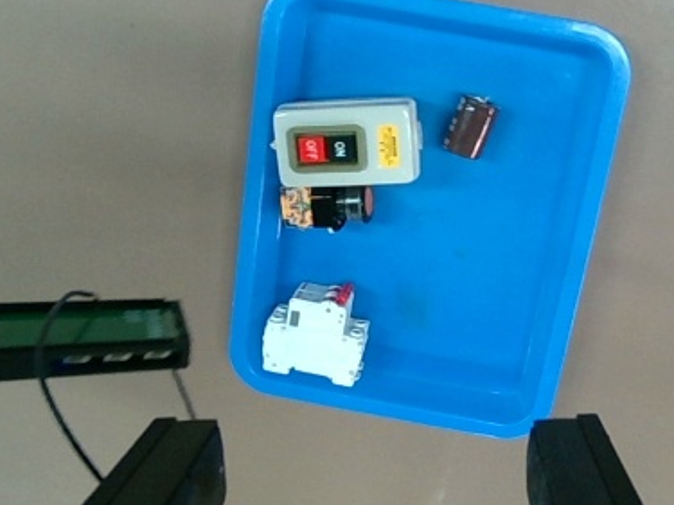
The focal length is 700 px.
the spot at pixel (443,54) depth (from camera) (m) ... 0.501
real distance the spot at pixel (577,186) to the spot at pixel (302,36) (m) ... 0.233
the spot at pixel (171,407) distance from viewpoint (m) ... 0.654
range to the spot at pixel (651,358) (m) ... 0.550
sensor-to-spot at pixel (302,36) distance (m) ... 0.515
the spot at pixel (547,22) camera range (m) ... 0.455
